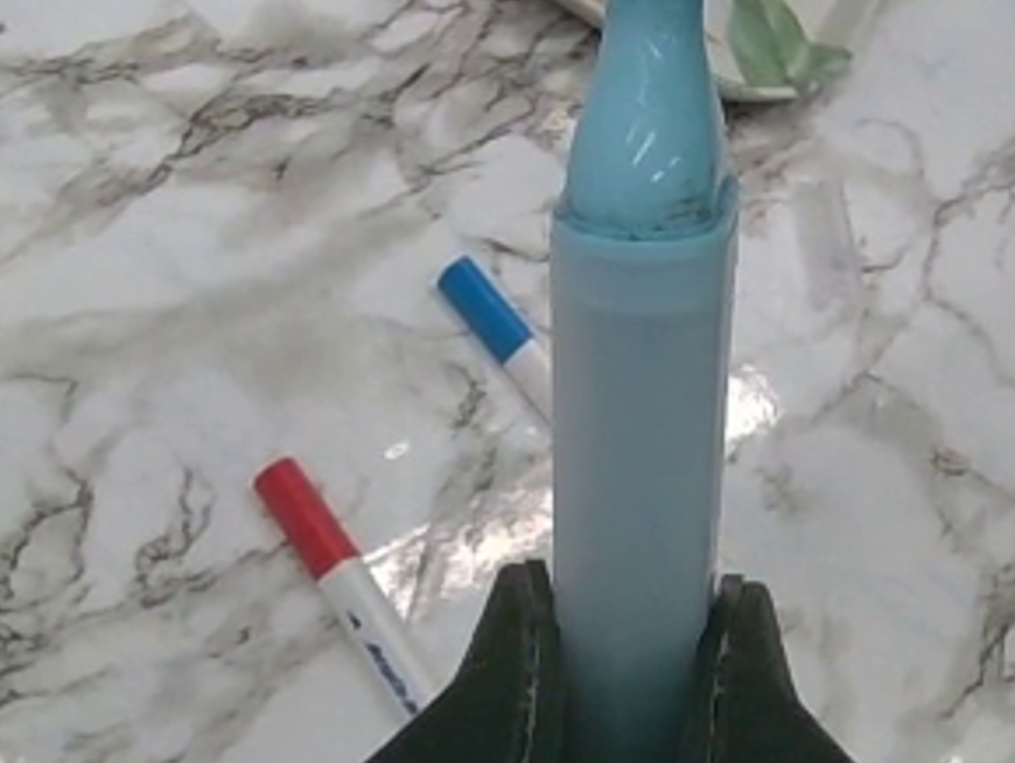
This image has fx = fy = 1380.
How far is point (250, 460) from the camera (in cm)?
34.7
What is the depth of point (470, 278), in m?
0.379
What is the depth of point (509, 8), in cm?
42.7
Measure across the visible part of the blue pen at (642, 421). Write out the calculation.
Real span: about 1.4 cm
Edges: (554, 417), (722, 426)
Span in pixels = sqrt((722 - 554)^2 + (426 - 417)^2) = 168 px
